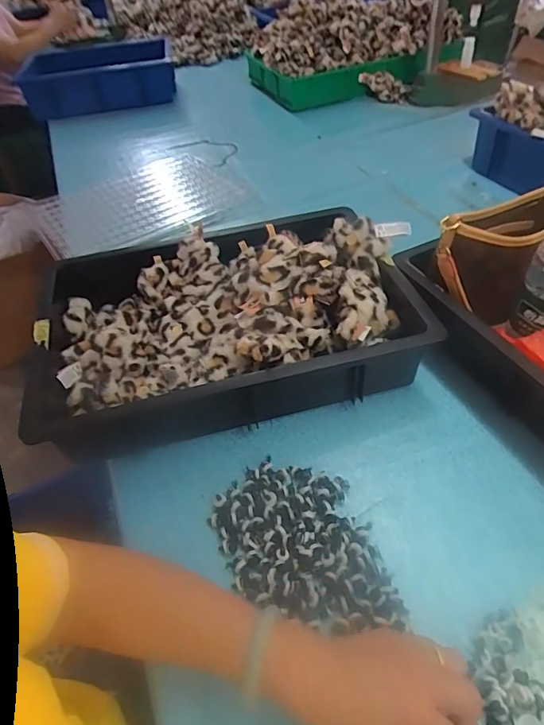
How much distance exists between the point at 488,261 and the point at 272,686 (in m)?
0.490

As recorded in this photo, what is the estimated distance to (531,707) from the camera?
33.9 centimetres

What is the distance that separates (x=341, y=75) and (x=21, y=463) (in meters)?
1.461

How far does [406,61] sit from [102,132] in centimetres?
85.5

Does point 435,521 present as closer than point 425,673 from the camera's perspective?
No

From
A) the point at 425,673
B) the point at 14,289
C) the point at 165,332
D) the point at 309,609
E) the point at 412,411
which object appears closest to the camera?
the point at 425,673

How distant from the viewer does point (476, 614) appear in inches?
15.35

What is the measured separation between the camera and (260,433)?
1.724 feet

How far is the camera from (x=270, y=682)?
30.8 centimetres

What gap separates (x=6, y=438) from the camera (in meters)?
1.503

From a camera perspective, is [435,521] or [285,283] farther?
[285,283]

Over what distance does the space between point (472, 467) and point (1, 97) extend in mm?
2013

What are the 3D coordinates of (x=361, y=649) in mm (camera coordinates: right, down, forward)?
(61, 196, 321)

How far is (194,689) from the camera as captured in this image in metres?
0.364

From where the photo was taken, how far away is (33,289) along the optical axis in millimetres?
1409

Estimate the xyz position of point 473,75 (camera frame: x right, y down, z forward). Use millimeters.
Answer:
(555, -790, 1291)

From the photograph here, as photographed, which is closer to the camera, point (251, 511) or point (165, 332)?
point (251, 511)

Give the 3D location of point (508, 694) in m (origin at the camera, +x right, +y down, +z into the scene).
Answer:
(0.174, 0.244, 0.344)

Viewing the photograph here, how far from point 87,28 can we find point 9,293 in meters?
0.984

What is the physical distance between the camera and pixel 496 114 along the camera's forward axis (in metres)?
0.853

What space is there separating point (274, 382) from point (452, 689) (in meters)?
0.275

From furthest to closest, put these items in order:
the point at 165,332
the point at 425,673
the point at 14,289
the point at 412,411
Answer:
the point at 14,289
the point at 165,332
the point at 412,411
the point at 425,673

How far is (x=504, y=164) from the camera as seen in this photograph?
2.851 feet
